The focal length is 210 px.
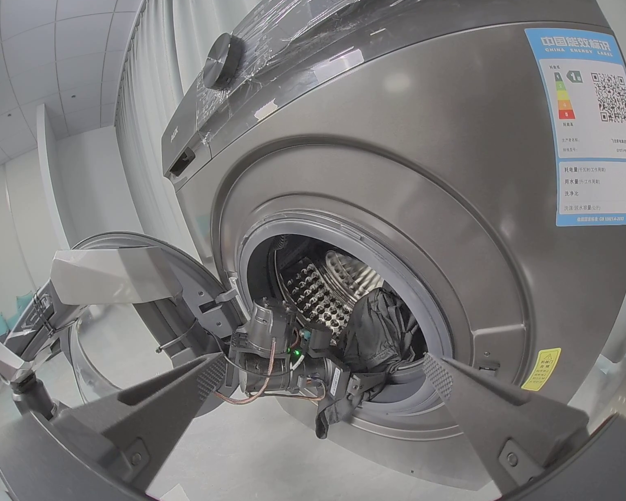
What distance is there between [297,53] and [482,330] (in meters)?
0.25

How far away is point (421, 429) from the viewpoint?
0.22 meters

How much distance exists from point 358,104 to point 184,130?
0.27m

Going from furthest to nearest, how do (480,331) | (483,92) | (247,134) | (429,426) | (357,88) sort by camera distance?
1. (429,426)
2. (247,134)
3. (480,331)
4. (357,88)
5. (483,92)

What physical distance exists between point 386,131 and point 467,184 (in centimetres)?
5.9

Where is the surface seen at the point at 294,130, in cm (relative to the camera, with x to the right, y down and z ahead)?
(-1.5, -9.6, 15.4)

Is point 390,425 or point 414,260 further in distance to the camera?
point 390,425

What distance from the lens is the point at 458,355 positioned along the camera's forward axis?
15.2cm

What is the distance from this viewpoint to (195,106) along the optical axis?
219 mm

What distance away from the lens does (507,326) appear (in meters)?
0.12

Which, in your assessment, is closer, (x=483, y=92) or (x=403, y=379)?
(x=483, y=92)

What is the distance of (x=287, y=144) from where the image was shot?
0.555 feet

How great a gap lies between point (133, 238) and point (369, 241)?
14.85 inches

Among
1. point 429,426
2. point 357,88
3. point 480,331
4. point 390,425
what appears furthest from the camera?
point 390,425

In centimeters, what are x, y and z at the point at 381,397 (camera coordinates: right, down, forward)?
(10.3, 22.6, 27.6)

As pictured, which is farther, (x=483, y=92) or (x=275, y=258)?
(x=275, y=258)

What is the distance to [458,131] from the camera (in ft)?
0.30

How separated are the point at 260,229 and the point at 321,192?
99 millimetres

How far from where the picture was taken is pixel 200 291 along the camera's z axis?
337mm

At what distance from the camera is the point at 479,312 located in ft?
0.43

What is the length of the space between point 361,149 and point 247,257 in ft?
0.70

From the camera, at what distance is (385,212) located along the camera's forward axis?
149 millimetres

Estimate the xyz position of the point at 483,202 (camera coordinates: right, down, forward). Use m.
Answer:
(0.099, -0.028, 0.100)
